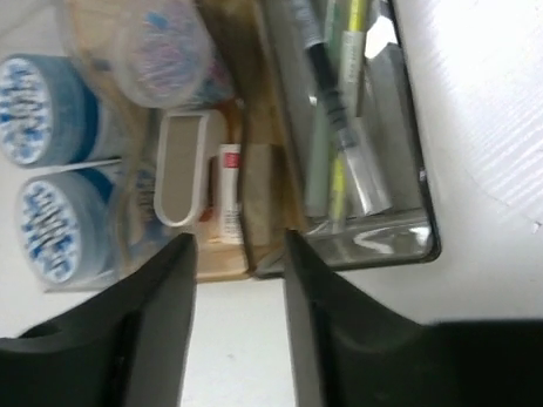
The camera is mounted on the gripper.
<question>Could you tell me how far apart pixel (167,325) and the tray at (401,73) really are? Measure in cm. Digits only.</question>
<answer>17.2</answer>
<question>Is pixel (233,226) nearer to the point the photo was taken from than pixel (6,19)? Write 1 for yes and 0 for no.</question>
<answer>1</answer>
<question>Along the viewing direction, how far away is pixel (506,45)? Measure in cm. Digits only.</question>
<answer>20.3</answer>
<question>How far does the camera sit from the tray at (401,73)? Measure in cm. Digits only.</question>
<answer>22.2</answer>
